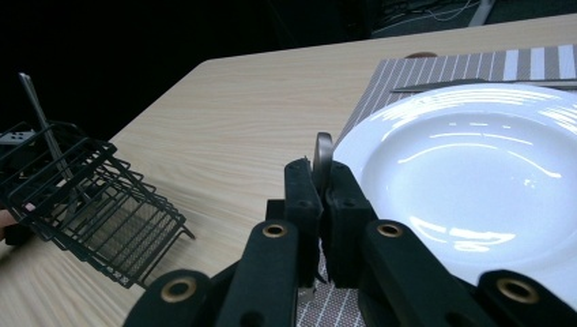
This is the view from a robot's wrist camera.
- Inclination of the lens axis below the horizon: 39 degrees
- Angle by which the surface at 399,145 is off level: 49 degrees
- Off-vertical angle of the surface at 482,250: 86 degrees
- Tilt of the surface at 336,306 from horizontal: 1 degree
